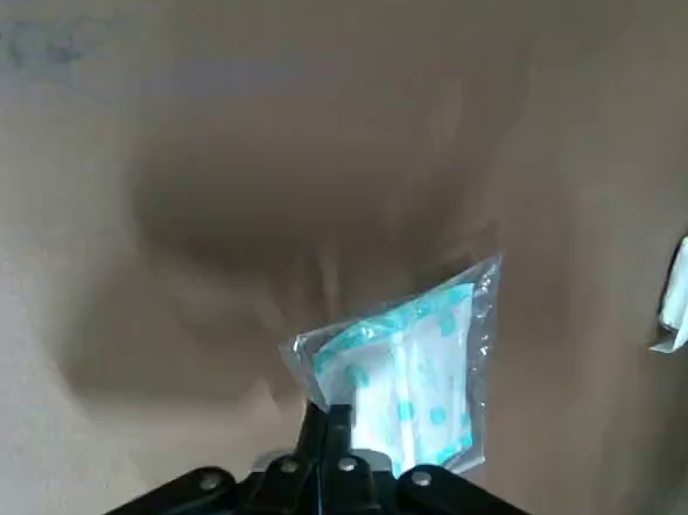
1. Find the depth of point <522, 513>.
8.8 cm
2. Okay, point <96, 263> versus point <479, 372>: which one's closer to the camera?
Point <96, 263>
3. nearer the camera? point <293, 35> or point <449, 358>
Point <293, 35>
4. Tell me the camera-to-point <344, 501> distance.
9.1 cm
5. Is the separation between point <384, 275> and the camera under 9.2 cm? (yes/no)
No
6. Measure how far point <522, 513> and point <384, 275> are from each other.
8.1 cm
